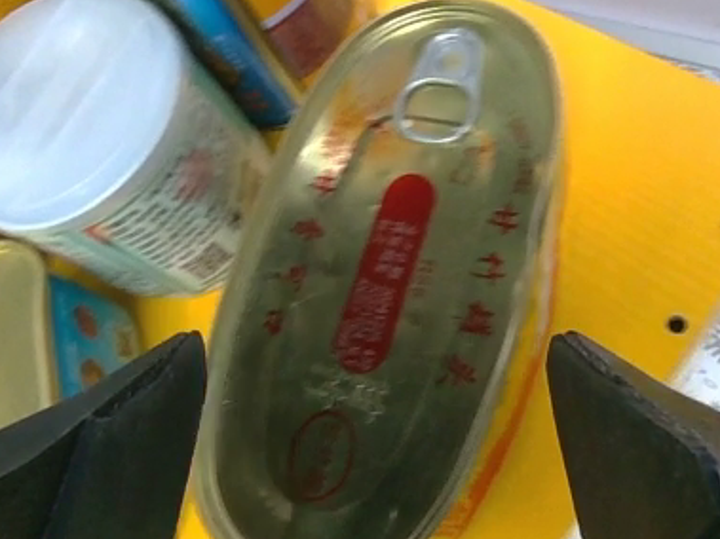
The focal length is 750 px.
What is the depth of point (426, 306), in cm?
16.8
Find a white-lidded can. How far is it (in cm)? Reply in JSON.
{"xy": [90, 141], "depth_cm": 17.5}
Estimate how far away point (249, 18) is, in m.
0.194
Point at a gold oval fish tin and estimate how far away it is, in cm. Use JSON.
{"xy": [384, 312], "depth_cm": 17.0}
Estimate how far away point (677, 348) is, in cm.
19.2
